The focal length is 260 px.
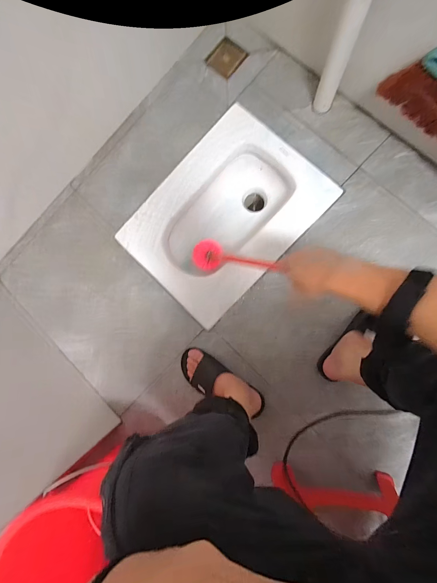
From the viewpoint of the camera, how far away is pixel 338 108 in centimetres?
70.9

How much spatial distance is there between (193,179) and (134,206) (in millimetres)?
204

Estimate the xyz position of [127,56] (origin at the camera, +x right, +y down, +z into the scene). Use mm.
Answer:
(-252, -648, 707)

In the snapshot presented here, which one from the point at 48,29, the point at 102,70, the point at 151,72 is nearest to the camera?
the point at 48,29

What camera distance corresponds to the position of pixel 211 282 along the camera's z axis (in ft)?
2.394

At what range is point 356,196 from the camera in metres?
0.694

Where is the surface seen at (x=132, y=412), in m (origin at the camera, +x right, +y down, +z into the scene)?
(-0.241, 0.340, 0.723)

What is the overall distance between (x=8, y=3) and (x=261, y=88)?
23.06 inches

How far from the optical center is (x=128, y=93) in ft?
2.509

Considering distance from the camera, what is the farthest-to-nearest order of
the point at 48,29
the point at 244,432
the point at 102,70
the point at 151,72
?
the point at 151,72 → the point at 102,70 → the point at 48,29 → the point at 244,432

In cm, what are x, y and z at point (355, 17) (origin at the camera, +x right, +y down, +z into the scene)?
(26.6, -53.4, 50.0)

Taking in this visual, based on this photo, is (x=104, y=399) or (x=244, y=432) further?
(x=104, y=399)

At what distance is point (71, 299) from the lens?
0.789 m

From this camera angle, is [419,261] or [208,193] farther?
[208,193]

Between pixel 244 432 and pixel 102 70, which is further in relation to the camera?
pixel 102 70

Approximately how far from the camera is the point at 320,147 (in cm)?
72.1

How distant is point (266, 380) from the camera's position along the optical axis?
2.280ft

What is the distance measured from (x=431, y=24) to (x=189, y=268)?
29.60 inches

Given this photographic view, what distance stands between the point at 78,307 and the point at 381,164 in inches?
37.23

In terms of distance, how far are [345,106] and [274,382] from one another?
0.780 m

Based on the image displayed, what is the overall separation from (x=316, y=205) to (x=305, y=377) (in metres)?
0.468

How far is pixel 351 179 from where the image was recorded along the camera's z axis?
0.700 m

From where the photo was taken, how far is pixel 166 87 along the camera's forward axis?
78.4cm
